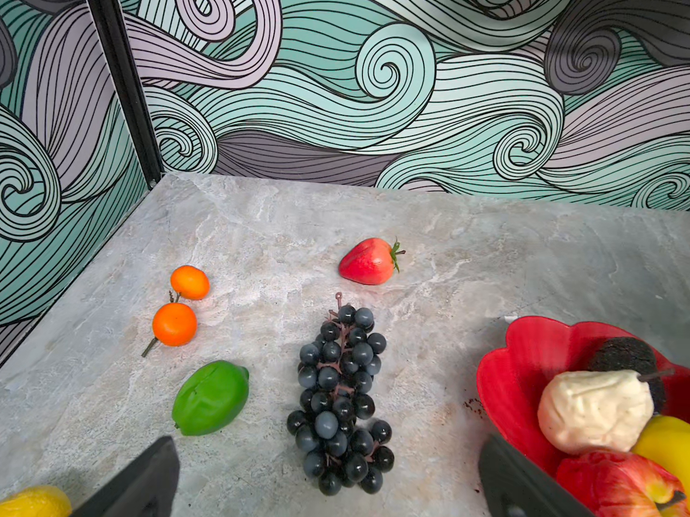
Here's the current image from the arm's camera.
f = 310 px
1. How far away does the spot at pixel x=461, y=475 sit from the point where this was shot?
approximately 0.267 meters
2. What depth does the camera see the spot at pixel x=90, y=202 at?
approximately 0.467 meters
3. Is the separation between the spot at pixel x=377, y=275 and the camera under 0.3 meters? True or false?
false
4. Judging from the image, how far is the spot at pixel x=93, y=170 from the spot at pixel x=20, y=227?
approximately 0.148 meters
5. Guess how far the spot at pixel x=93, y=170 is from the lens.
approximately 0.473 meters
6. What's the depth to the spot at pixel x=231, y=264?
approximately 0.432 meters
7. Which is further off, the spot at pixel x=157, y=497 or the spot at pixel x=20, y=227?
the spot at pixel x=20, y=227
8. Give me the direct distance from the spot at pixel x=377, y=275 to the spot at pixel x=157, y=497.
approximately 0.340 meters
